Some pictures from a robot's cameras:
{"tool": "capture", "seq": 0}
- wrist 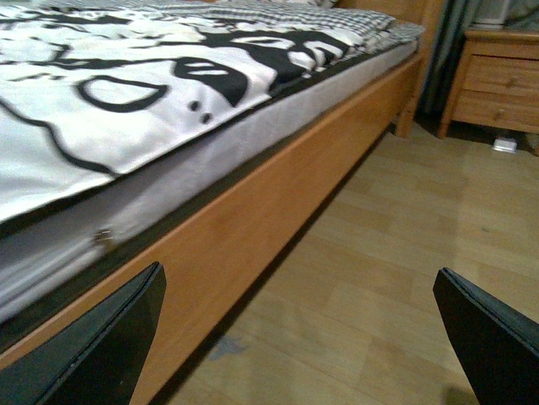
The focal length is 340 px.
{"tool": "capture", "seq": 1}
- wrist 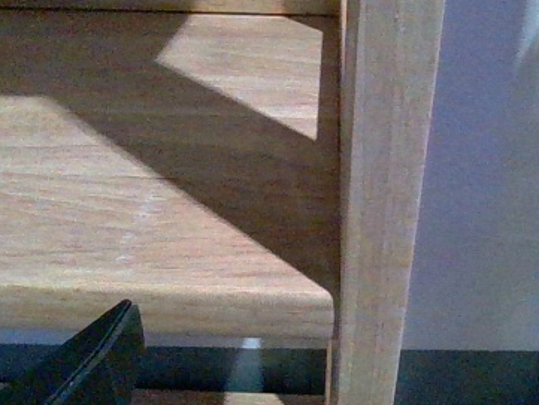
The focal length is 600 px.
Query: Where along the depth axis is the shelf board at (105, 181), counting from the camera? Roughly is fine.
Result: around 23 centimeters
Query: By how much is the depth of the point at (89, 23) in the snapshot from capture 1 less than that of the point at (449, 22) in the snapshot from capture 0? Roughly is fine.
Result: 114 centimeters
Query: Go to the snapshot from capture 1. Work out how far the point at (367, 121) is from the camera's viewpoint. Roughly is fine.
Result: around 15 centimeters
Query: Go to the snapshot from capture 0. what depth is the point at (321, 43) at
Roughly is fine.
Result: around 57 centimeters
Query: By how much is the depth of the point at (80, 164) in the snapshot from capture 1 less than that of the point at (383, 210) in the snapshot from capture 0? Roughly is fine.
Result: 77 centimeters
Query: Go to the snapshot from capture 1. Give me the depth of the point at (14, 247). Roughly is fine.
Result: around 20 centimeters
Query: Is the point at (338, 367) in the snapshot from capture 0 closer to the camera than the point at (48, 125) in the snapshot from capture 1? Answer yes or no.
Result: no
